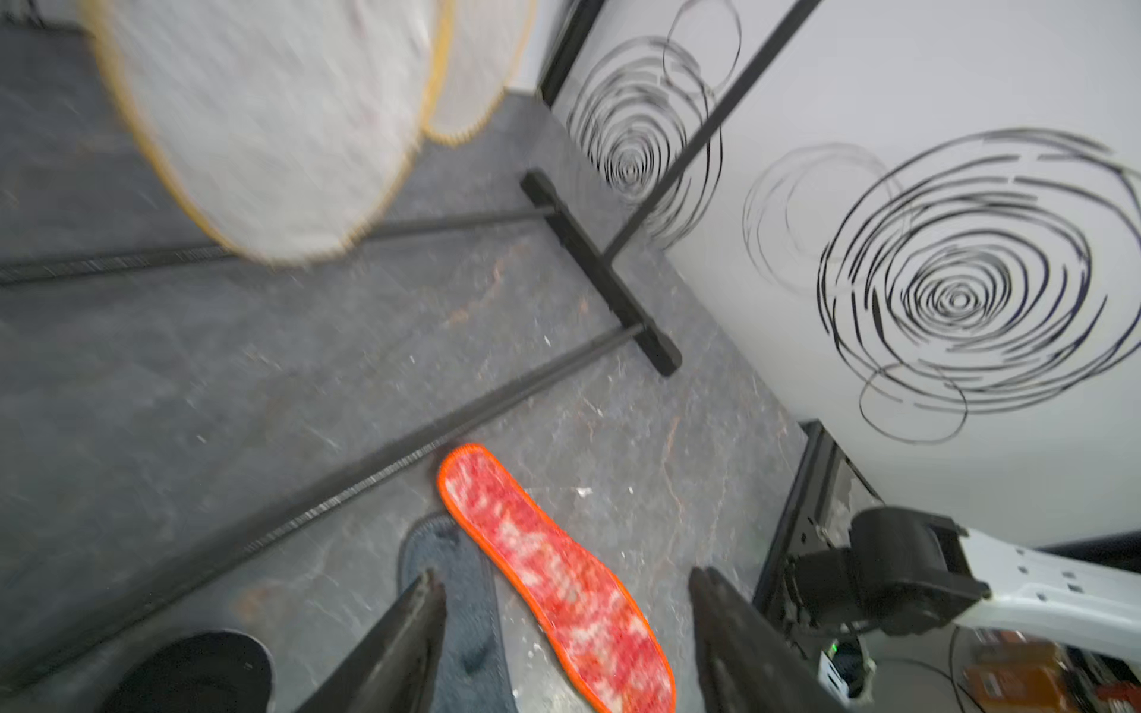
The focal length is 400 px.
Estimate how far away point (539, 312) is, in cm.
44.2
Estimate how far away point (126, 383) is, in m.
0.229
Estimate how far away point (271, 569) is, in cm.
22.4
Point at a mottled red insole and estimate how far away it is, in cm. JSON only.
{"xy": [584, 607], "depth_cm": 29.9}
